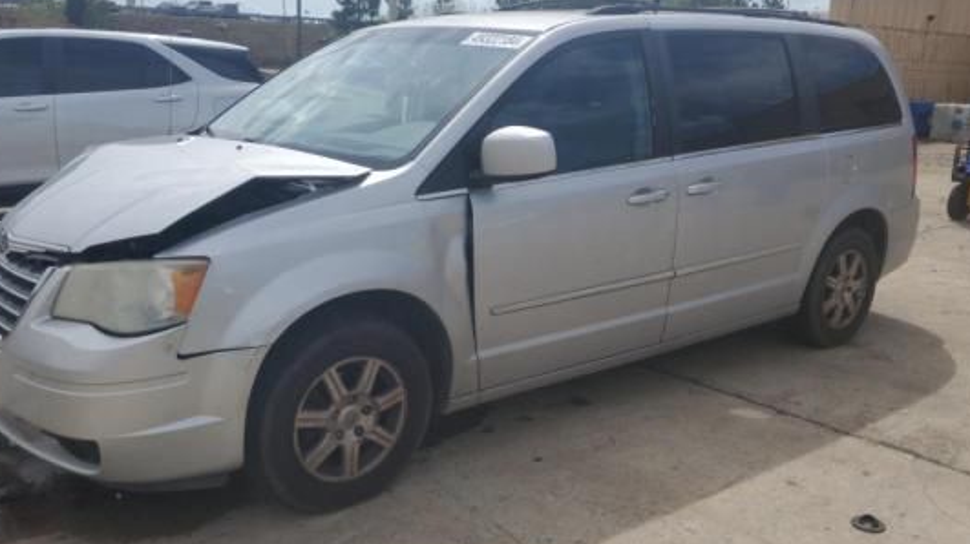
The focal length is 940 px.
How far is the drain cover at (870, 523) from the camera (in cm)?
342.6
